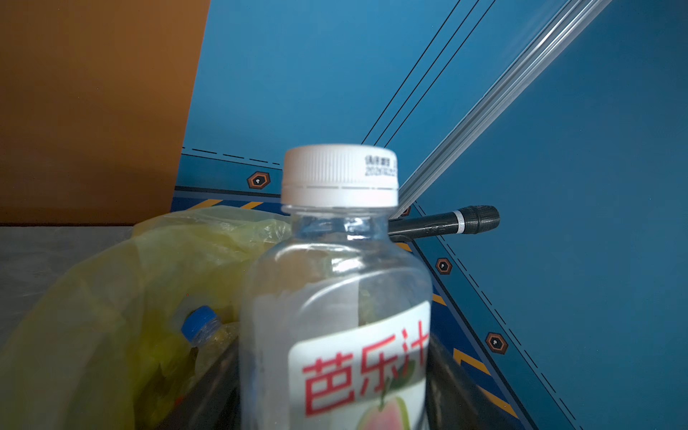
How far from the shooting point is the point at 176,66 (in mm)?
284

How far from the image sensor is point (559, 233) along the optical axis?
0.500 m

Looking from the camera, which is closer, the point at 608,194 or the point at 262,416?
the point at 262,416

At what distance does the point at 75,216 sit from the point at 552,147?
0.875 meters

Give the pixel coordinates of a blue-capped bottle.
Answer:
(201, 323)

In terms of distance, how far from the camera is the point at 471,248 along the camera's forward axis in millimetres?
623

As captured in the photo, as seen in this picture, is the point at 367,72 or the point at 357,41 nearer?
the point at 357,41

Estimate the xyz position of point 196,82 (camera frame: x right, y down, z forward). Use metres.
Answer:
(-0.176, -0.152, 0.306)

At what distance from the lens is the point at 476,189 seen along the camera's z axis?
2.033ft

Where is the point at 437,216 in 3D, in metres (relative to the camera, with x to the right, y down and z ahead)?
(0.173, 0.009, 0.410)

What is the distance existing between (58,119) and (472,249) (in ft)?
2.547

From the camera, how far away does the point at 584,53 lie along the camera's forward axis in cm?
48.3

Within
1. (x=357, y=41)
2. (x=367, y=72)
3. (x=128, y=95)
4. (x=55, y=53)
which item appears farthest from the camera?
(x=367, y=72)

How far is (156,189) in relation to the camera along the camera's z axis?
0.389 metres

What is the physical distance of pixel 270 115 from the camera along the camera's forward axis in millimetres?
382

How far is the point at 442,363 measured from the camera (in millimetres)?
70

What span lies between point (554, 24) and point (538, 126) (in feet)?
0.599
